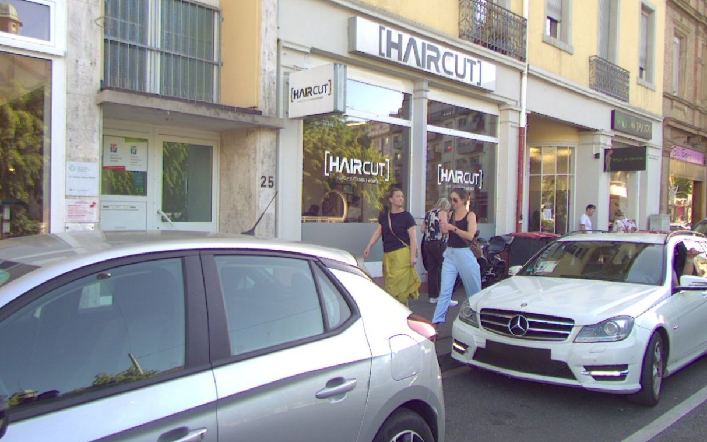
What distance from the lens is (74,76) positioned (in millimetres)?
5783

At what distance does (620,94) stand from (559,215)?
11.8ft

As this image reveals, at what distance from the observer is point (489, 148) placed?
12.5 metres

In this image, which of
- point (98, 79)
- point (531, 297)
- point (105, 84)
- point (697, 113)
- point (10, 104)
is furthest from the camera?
point (697, 113)

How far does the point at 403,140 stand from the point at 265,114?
3.45m

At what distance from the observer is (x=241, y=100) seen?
779cm

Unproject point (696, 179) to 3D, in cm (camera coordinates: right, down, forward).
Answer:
(1194, -142, 2183)

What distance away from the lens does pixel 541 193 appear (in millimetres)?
18368

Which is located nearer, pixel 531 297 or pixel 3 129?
pixel 531 297

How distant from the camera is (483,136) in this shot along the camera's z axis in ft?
39.6

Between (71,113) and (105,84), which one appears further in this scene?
(105,84)

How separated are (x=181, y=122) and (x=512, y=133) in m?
7.48

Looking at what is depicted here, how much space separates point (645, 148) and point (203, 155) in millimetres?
15132

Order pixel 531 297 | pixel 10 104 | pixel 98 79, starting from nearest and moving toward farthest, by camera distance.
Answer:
pixel 531 297 < pixel 98 79 < pixel 10 104

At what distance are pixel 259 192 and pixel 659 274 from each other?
460 cm

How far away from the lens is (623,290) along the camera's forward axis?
548 centimetres

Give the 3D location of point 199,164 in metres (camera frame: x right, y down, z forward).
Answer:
(-2.33, -0.82, 8.51)

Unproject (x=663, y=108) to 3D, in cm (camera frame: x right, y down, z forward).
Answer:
(950, -334, 1912)

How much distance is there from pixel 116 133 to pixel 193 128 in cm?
113

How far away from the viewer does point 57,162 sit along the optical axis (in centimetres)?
572

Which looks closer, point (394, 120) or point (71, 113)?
point (71, 113)

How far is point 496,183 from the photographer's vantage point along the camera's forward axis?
12.7 meters

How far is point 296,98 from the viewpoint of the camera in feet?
25.8
